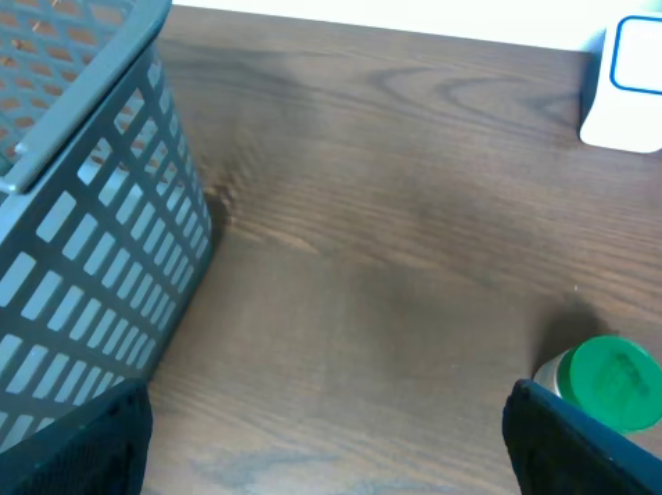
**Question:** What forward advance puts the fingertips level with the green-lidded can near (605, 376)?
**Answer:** approximately 17.5 centimeters

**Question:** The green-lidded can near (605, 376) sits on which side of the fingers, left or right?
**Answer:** right

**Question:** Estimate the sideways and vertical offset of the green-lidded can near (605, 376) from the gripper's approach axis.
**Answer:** right 20.1 centimeters / down 15.1 centimeters

